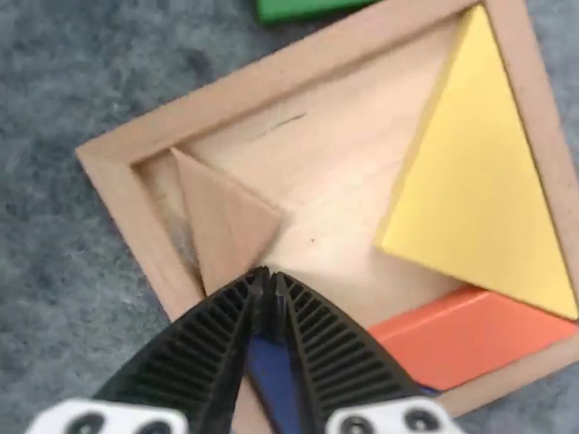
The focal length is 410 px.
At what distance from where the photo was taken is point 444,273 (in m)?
0.119

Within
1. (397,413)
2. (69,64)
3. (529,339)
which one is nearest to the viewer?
(397,413)

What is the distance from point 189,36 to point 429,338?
108 millimetres

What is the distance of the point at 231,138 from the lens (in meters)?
0.111

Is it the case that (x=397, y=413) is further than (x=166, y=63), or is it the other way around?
(x=166, y=63)

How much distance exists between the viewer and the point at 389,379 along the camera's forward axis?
0.276ft

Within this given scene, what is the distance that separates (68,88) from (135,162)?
0.083 ft

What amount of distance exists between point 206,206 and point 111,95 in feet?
0.124

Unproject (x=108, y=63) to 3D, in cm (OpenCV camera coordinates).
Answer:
(-4.9, -4.0, 10.5)

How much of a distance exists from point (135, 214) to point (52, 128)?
0.031m

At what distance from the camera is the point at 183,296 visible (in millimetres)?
113

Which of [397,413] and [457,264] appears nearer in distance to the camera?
[397,413]

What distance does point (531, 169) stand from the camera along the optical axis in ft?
0.379

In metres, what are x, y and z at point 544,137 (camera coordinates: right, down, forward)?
(0.069, -0.022, 0.114)

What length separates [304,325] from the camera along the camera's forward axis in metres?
0.101

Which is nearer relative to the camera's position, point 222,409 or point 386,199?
point 222,409

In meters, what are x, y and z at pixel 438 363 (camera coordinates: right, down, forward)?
(0.042, 0.044, 0.124)

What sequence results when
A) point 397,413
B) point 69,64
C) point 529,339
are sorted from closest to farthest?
point 397,413 < point 69,64 < point 529,339

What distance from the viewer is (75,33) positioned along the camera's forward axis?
103 mm

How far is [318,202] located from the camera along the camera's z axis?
0.117 metres

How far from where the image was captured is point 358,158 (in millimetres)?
116
